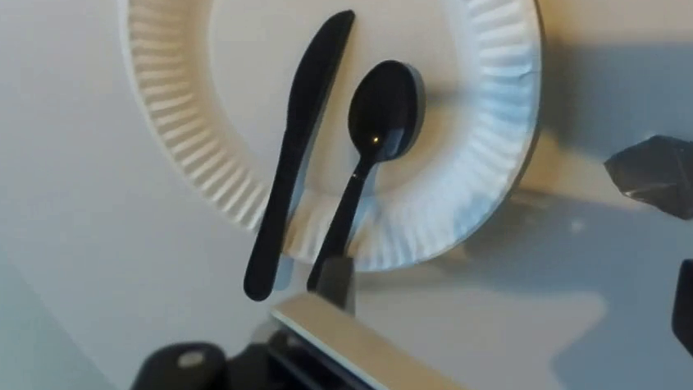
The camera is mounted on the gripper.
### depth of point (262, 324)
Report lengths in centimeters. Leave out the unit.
42.2

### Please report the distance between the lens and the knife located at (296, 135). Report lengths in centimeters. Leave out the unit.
32.7

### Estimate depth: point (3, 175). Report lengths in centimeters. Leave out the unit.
46.6

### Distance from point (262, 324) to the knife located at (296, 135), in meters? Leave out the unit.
0.156

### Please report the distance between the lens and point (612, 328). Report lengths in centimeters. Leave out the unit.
32.0

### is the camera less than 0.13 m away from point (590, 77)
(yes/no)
no

